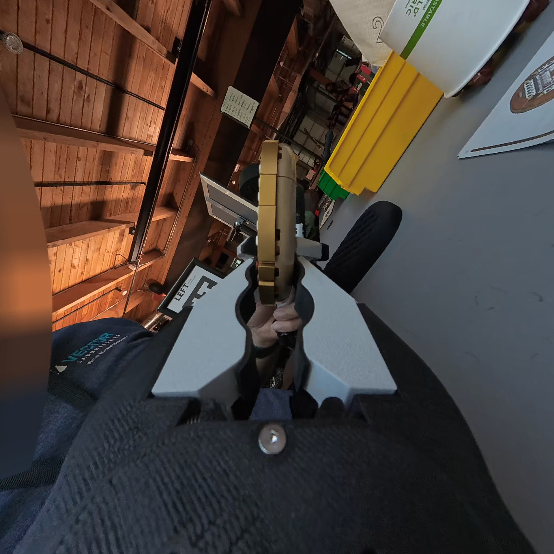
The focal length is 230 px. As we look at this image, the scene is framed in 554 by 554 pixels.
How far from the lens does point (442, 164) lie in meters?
0.249

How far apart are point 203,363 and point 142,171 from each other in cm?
504.7

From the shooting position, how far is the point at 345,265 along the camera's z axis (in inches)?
12.44

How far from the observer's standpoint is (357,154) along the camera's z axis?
39.7 cm

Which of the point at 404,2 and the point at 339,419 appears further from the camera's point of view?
the point at 404,2

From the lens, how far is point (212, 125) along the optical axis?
4.722 meters

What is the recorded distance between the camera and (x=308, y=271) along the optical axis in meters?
0.115

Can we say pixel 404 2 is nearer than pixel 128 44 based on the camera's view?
Yes

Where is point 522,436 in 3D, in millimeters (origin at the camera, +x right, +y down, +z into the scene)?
(92, 59, 87)

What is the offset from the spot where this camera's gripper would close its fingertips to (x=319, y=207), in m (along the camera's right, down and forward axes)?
(0.265, -0.414, 1.285)

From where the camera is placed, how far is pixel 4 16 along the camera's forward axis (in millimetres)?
1775

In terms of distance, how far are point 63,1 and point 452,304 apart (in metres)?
3.676

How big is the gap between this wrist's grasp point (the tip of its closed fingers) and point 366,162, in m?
0.347

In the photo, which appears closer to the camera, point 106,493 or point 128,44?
point 106,493

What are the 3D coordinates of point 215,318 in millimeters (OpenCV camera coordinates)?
(-23, 15, 88)

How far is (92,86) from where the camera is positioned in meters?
2.617

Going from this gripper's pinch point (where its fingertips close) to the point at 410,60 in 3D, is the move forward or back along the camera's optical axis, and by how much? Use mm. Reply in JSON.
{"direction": "forward", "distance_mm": 121}

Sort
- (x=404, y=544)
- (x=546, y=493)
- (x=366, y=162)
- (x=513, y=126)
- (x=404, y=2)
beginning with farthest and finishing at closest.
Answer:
(x=366, y=162)
(x=404, y=2)
(x=513, y=126)
(x=546, y=493)
(x=404, y=544)

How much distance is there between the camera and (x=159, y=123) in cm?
390.0

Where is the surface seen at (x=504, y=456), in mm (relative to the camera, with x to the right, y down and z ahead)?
(87, 68, 89)

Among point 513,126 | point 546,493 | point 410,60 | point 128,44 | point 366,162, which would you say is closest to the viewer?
point 546,493

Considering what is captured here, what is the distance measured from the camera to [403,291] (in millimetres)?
201

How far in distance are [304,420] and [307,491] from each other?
0.50 inches

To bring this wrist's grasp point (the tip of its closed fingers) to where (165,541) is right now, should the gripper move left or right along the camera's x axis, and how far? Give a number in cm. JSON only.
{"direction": "left", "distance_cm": 1.7}

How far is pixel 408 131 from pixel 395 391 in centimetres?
45.4

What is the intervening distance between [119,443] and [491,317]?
162mm
